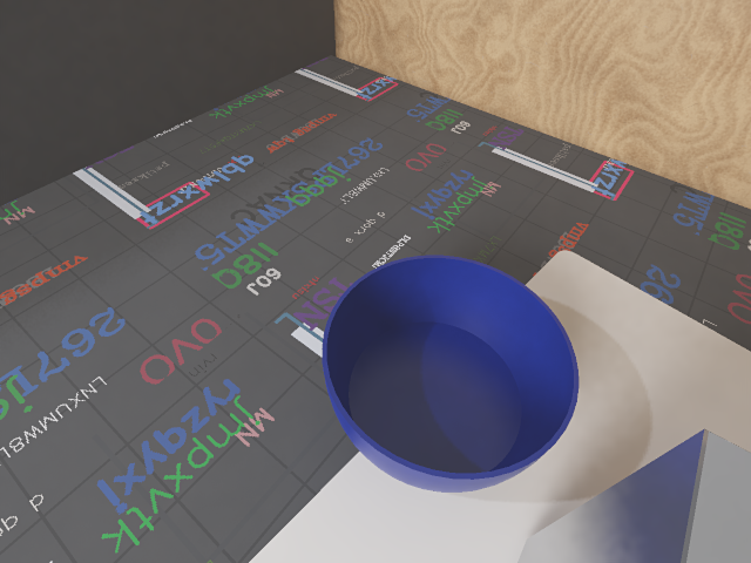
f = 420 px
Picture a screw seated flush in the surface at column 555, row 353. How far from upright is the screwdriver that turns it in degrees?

86

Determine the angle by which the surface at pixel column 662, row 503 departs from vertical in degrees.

0

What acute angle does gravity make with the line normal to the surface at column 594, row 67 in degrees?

90

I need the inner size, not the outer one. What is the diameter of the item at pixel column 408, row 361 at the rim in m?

0.154

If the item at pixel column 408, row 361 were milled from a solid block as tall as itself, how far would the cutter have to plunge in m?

0.066

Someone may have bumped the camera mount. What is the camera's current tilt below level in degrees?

49

